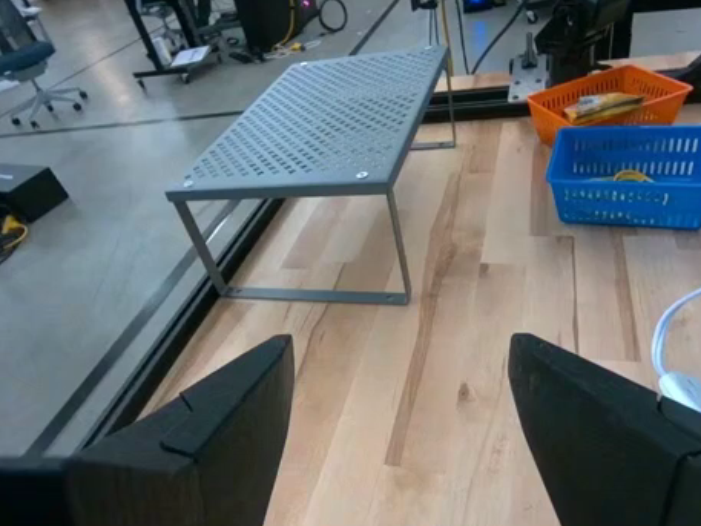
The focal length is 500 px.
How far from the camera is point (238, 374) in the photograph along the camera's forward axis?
8.3 cm

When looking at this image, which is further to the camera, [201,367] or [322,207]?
[322,207]

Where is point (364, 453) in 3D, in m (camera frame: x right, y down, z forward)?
(0.010, 0.139, 0.361)

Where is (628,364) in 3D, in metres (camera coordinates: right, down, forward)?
(0.208, 0.076, 0.365)

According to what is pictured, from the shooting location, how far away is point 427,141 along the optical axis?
27.93 inches

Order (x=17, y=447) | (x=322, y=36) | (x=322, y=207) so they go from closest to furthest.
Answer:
(x=322, y=207), (x=17, y=447), (x=322, y=36)

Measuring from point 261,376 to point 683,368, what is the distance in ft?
1.240

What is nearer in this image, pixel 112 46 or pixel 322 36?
pixel 322 36

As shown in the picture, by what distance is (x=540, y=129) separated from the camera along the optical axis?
62.5 centimetres

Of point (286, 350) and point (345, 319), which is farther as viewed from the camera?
point (345, 319)

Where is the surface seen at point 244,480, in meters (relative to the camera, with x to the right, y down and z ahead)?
(-0.016, 0.032, 0.074)

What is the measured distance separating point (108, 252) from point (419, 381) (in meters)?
2.360

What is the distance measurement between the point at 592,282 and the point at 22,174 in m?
3.283

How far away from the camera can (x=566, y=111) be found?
0.604 m

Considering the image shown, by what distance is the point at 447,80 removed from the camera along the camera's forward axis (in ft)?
2.642

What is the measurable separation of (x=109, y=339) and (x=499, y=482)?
1.889 m

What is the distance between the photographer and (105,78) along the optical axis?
15.862 ft

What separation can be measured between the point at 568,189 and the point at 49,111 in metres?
4.838

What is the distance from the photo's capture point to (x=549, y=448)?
0.291 feet

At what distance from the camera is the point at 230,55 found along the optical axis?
433.2 centimetres

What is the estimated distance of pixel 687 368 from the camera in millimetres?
352

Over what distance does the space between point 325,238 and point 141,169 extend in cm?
282.2

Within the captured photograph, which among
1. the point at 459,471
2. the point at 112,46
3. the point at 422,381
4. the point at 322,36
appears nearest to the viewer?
the point at 459,471
